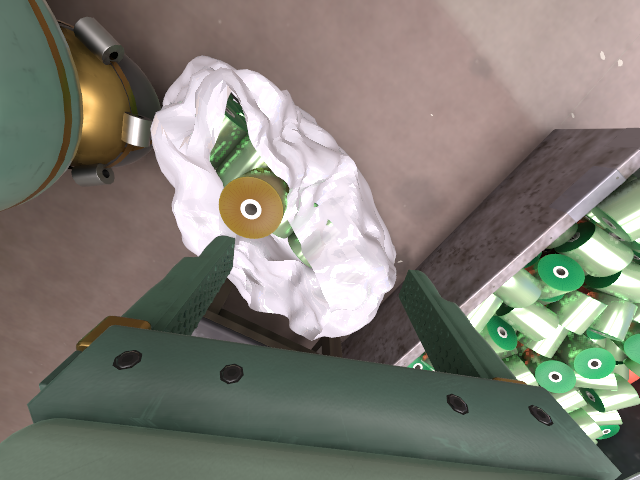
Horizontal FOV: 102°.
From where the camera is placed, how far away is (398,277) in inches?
20.87

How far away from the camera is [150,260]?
51.0 cm

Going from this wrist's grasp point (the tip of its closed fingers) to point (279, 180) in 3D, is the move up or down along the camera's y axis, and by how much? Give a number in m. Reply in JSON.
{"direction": "up", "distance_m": 0.078}

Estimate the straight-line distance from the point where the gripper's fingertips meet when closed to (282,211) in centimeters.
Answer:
10.4

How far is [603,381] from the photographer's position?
0.477 metres

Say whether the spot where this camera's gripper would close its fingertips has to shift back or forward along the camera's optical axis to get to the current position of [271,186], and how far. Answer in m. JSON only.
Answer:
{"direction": "forward", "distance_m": 0.079}

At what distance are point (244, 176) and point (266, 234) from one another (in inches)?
2.24

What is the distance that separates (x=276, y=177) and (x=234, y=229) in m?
0.069

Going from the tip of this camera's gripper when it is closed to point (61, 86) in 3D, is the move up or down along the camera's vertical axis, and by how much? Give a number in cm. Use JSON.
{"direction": "up", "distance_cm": 15.5}

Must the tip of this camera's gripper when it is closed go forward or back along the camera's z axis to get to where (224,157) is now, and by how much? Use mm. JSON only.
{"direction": "forward", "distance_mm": 153}

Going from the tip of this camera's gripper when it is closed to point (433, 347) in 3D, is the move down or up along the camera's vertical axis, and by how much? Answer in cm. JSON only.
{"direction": "down", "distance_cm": 3.0}

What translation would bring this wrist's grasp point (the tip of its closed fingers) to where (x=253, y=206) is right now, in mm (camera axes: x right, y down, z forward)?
(-69, -51, 112)

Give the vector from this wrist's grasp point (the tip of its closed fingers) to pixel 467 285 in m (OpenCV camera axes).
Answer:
(0.223, 0.052, 0.238)

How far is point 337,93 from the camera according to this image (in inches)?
15.78

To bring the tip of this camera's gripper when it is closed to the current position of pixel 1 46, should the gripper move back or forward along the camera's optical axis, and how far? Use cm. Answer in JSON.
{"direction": "forward", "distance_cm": 3.6}

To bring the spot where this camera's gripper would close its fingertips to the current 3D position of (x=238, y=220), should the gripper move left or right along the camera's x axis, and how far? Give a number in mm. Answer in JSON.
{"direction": "left", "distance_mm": 78}

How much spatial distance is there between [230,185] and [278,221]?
53 mm

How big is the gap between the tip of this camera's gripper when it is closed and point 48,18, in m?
0.324

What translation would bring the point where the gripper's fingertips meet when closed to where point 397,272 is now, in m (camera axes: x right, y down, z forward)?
(0.157, 0.050, 0.374)

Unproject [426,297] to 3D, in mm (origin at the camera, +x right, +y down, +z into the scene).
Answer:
(52, 28, 127)
